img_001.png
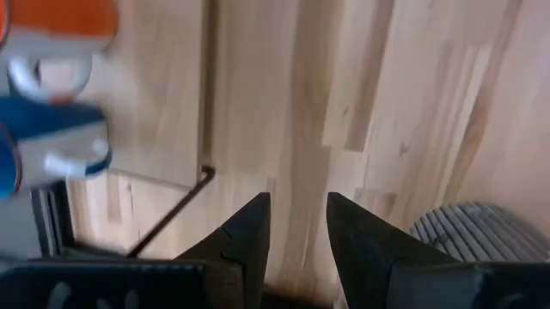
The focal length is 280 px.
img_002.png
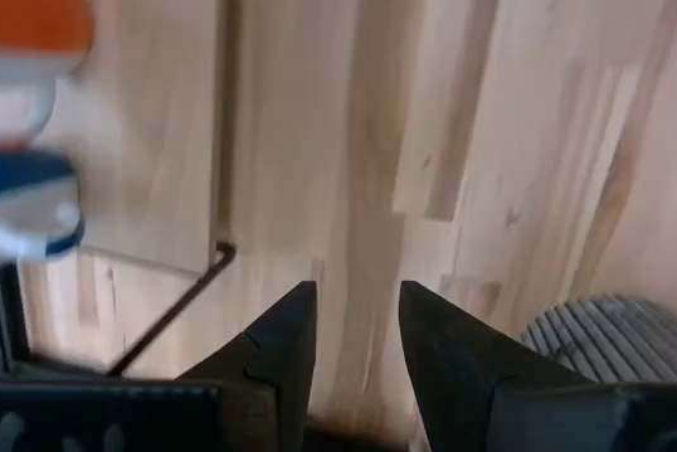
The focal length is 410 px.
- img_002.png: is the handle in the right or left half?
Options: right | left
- left
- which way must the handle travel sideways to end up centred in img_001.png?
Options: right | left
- right
